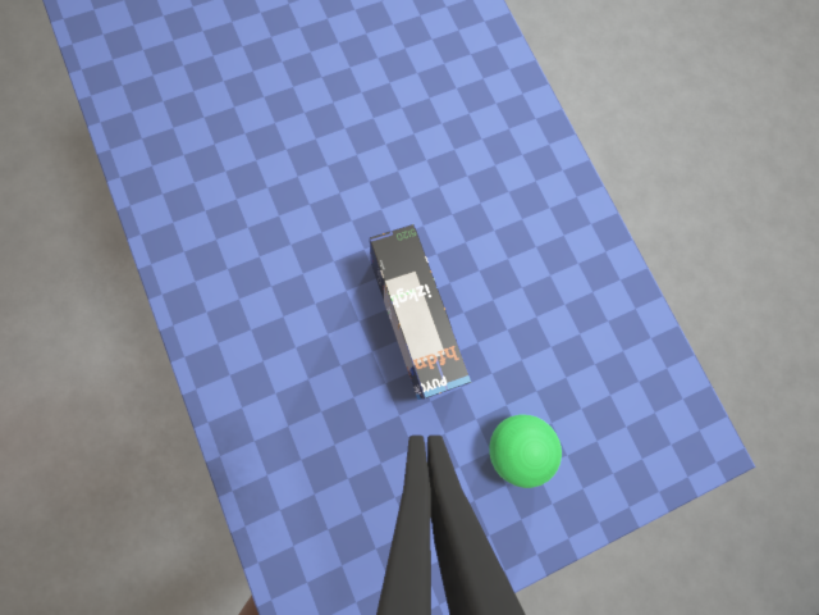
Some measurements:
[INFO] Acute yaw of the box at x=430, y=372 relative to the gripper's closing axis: 72 degrees
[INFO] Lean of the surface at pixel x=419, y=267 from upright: 90 degrees
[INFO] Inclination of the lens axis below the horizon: 78 degrees
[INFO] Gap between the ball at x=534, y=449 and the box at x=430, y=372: 5.2 centimetres
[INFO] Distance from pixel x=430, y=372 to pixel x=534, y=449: 11.5 centimetres
